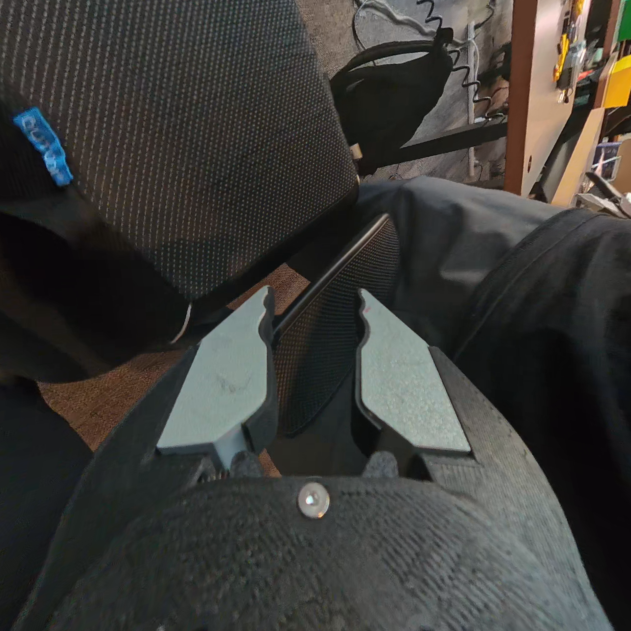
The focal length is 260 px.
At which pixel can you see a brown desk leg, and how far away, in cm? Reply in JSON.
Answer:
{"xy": [522, 95], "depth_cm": 47.9}

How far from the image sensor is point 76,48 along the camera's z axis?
0.555ft

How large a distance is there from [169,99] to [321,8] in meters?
1.156

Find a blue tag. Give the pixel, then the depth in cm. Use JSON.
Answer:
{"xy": [42, 145], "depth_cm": 16.5}

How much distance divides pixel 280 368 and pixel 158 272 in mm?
123

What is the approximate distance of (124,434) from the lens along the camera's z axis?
6.5 cm

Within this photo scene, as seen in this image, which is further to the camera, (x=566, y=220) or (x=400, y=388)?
(x=566, y=220)

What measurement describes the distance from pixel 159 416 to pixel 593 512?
8.87 inches

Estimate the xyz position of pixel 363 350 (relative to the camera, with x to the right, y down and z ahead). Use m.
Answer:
(0.017, 0.012, 0.094)

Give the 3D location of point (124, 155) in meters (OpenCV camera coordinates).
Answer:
(-0.136, -0.114, 0.189)

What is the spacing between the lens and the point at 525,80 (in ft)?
1.525

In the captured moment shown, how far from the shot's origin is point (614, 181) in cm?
179.6

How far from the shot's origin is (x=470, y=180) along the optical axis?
7.265 ft

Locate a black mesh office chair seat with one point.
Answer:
(171, 136)

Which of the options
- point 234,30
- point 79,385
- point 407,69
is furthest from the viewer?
point 407,69

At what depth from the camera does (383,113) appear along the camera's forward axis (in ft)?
2.510

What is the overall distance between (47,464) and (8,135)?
20.9 cm

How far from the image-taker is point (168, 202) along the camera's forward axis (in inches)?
8.23

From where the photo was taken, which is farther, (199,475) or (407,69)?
(407,69)

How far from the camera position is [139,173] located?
7.69 inches
